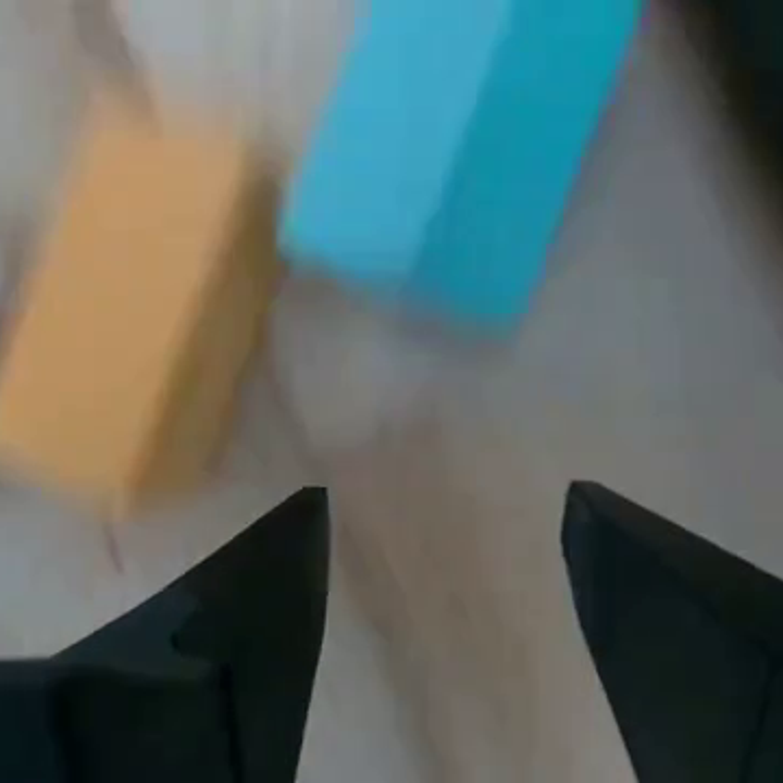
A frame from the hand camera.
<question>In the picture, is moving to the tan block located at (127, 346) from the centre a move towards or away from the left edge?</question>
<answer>towards</answer>
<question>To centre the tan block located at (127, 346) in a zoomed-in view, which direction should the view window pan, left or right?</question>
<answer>left</answer>
